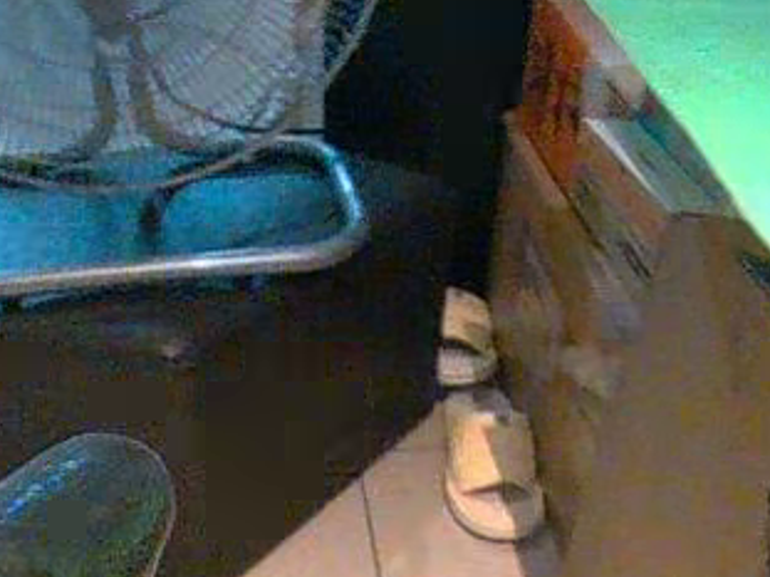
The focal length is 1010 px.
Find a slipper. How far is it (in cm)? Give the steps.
Pixel: (493, 494)
Edges: (446, 465), (533, 465)
Span in pixels = 533 - 446 = 87 px
Physical span ~ 8.8 cm
Depth = focal length * physical span / span in pixels = 1010 * 8.8 / 87 = 102.2 cm
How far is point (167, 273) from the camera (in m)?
0.777
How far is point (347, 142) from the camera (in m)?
1.066
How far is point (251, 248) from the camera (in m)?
0.795
